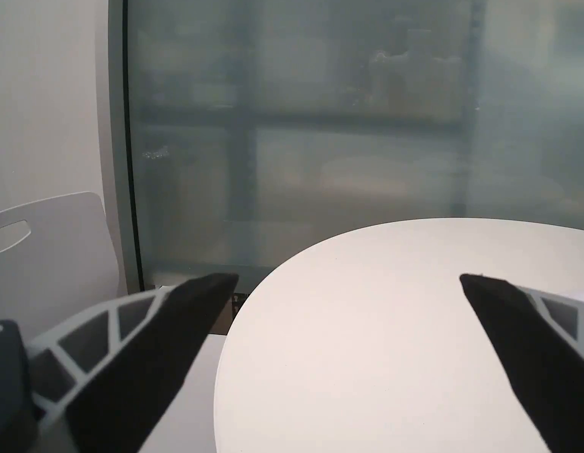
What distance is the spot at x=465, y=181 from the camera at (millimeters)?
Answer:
871 mm
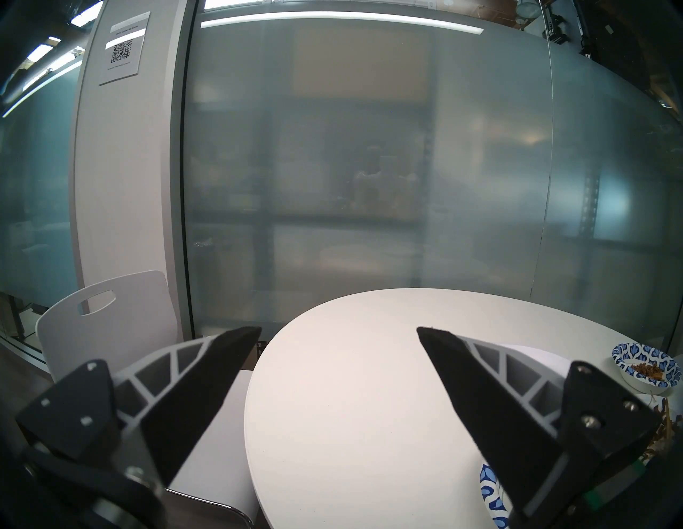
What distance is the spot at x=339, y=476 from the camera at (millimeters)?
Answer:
242 mm
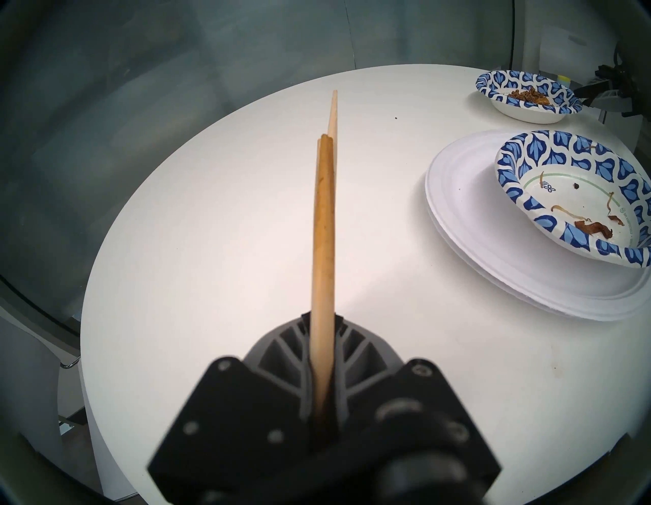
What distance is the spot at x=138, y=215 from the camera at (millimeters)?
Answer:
384 mm
